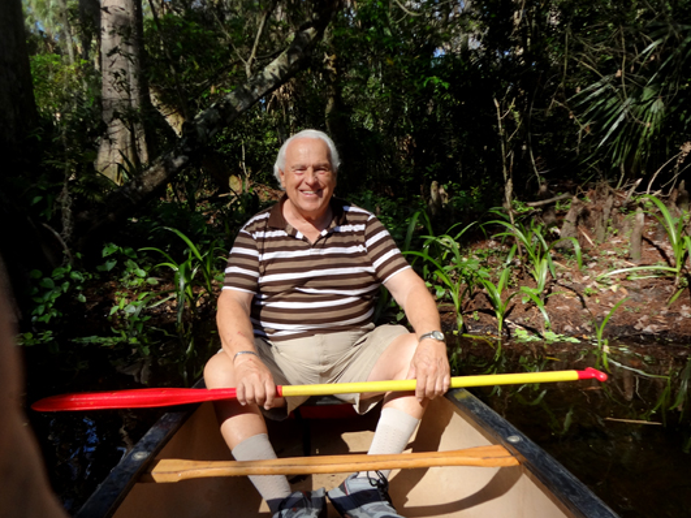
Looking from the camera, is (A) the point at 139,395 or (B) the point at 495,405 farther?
(B) the point at 495,405

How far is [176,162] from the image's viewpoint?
15.2 ft

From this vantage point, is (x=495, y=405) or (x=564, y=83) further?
(x=564, y=83)

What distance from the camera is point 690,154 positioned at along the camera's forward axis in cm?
521

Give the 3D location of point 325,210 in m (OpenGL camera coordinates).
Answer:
(-0.08, 0.21, -2.12)

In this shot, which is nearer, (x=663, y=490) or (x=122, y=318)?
(x=663, y=490)

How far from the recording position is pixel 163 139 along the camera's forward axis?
700 cm

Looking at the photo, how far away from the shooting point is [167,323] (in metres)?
4.08

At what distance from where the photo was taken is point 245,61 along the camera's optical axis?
214 inches

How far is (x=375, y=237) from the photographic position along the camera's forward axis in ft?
6.78

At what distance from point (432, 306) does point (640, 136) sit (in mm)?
4181

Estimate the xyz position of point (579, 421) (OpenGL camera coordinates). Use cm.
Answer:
(121, -84, -259)

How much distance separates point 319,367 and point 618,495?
4.23 ft

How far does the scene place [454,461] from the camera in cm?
152

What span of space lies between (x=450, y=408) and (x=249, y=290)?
910 mm

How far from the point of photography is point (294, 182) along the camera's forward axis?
2011 millimetres

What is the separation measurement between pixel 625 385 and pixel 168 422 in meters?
2.59

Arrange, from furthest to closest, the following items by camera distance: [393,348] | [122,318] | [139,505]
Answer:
1. [122,318]
2. [393,348]
3. [139,505]

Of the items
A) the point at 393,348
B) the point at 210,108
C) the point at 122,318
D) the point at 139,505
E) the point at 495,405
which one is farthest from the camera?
the point at 210,108

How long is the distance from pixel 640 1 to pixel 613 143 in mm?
1552

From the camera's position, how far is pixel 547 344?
3.63 metres

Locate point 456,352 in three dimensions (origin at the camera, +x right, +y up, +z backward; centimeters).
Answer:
(79, -67, -358)

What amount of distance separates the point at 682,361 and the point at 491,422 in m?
2.31
